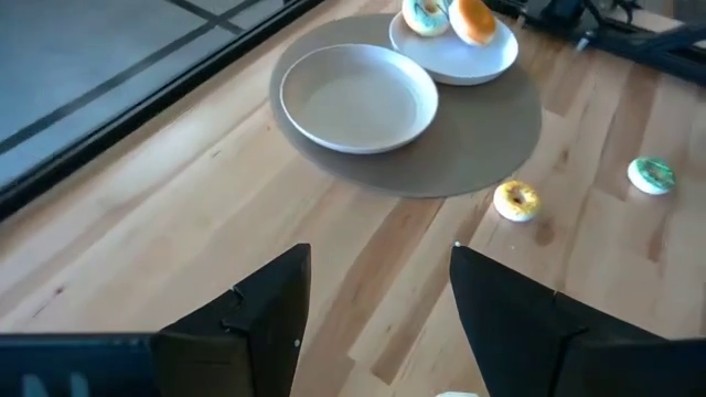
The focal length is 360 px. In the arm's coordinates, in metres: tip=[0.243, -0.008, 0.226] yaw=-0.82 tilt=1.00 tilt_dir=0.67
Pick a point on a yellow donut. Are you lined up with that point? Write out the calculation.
Yellow donut: at (515, 199)
Going straight down, the gripper lands at: (337, 393)
Gap right in the image ≈ 0.196 m
Gap up in the image ≈ 0.196 m
Image right, in the arm's axes = (cos(yaw), sin(yaw)) = (cos(-0.82), sin(-0.82)) = (0.682, -0.731)
Image up, in the arm's axes = (-sin(yaw), cos(yaw)) = (0.731, 0.682)
Move = gap right × image right + gap up × image up = 0.196 × (0.682, -0.731) + 0.196 × (0.731, 0.682) = (0.277, -0.010) m
Goal = tip + move = (0.243, -0.008) + (0.277, -0.010) = (0.520, -0.018) m
Length of the move = √(0.277² + (-0.010)²) = 0.277 m
Lined up (within 0.02 m)? 0.277 ≥ 0.02, so no
